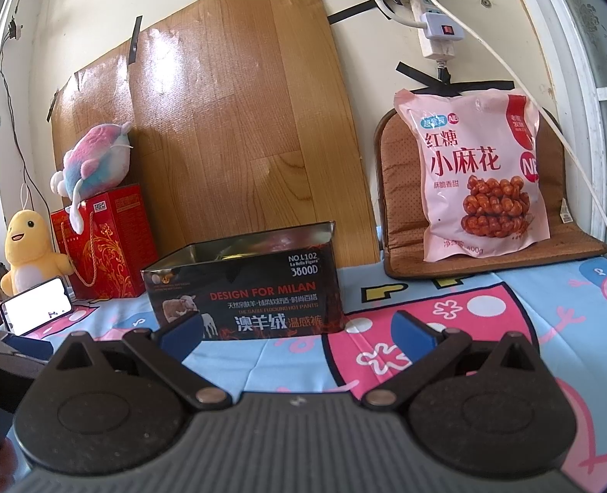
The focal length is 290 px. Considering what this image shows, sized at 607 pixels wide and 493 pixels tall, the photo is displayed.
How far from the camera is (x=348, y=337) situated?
0.780ft

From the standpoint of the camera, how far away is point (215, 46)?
1.264ft

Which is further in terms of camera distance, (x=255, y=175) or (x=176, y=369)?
(x=255, y=175)

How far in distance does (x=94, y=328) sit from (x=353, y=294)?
355 millimetres

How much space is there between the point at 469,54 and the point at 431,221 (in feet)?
0.983

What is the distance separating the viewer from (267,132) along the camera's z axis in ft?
1.379

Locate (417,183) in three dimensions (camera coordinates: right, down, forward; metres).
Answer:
(0.171, -0.094, 0.401)

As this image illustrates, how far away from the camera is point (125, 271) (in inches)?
16.92

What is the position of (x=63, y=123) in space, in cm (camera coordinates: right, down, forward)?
(-60.3, -31.2, 48.4)

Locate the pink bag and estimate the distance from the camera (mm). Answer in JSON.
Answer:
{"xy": [473, 170], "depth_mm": 299}

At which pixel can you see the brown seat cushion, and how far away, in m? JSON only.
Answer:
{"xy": [399, 213], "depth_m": 0.424}

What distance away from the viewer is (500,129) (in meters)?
0.289

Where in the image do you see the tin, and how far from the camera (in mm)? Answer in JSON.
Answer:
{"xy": [246, 286], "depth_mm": 247}

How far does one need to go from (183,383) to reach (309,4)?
51.6 centimetres

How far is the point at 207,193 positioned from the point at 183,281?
0.857 ft

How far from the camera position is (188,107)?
431 millimetres

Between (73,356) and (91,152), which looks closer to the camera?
(73,356)

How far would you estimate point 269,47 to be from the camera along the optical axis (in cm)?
37.3

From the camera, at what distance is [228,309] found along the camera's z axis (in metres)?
0.256

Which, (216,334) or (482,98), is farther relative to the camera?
(482,98)
